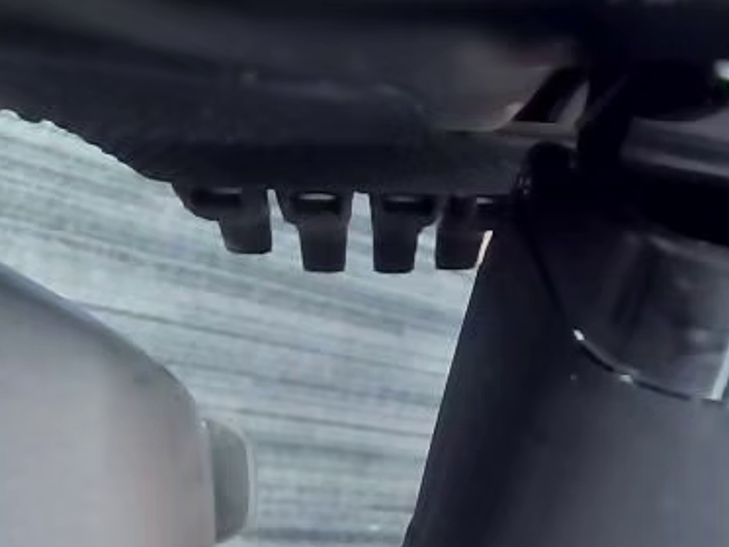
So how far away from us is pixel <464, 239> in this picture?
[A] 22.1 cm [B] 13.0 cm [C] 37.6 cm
[B]
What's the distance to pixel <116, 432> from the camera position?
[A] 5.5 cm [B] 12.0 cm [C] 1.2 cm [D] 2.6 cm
[B]
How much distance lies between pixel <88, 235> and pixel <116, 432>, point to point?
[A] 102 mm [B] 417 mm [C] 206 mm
[B]
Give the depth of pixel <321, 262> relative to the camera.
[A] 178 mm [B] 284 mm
[A]
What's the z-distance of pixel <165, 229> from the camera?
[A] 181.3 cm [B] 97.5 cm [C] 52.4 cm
[C]
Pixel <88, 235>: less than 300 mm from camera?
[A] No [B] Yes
[A]
